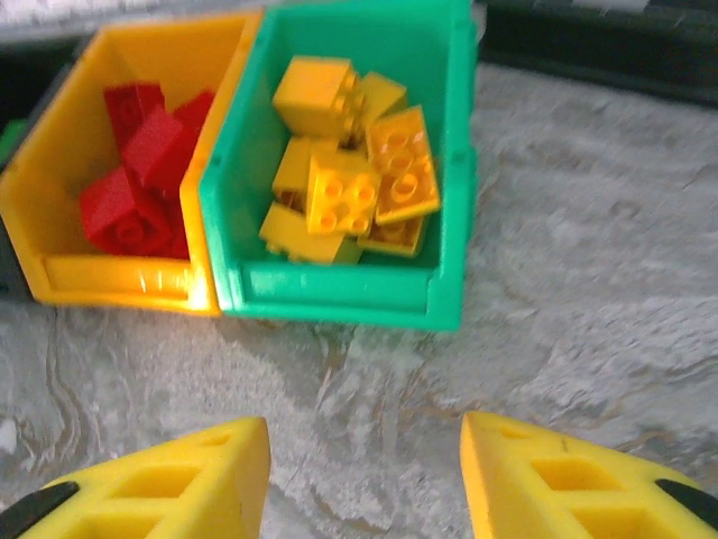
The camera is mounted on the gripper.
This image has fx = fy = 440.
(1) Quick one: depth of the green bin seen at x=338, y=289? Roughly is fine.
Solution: 8 inches.
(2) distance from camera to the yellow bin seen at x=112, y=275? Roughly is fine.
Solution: 9 inches.
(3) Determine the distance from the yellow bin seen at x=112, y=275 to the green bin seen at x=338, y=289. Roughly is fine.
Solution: 5 inches.
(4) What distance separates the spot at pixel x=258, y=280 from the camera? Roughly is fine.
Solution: 8 inches.
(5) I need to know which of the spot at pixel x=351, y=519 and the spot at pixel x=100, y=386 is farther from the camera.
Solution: The spot at pixel x=100, y=386.
